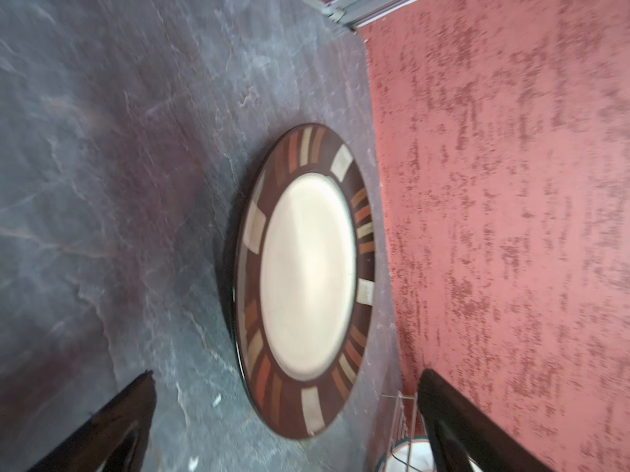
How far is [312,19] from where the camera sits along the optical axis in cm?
25.6

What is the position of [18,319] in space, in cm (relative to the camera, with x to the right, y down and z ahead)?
(-9.9, 2.6, 7.8)

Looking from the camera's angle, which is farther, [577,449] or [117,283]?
[577,449]

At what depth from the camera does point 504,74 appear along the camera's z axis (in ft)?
1.175

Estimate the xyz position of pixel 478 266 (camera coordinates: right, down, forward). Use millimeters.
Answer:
(250, 45, 444)

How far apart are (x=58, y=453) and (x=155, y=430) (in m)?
0.074

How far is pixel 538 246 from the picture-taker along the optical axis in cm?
40.0

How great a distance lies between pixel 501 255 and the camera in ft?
1.393

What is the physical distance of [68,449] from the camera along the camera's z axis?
0.188 ft

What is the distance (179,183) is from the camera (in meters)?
0.130

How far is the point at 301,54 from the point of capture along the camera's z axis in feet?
0.772

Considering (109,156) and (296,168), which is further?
(296,168)

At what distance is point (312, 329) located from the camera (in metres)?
0.224

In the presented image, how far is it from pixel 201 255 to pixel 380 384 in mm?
390

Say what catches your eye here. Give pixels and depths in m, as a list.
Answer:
- red wall (525, 203): 0.392 m
- dark-rimmed plate (306, 282): 0.216 m

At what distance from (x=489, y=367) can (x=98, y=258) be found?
1.904 feet

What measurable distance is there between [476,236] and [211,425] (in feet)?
1.399

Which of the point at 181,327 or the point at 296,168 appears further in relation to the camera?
the point at 296,168
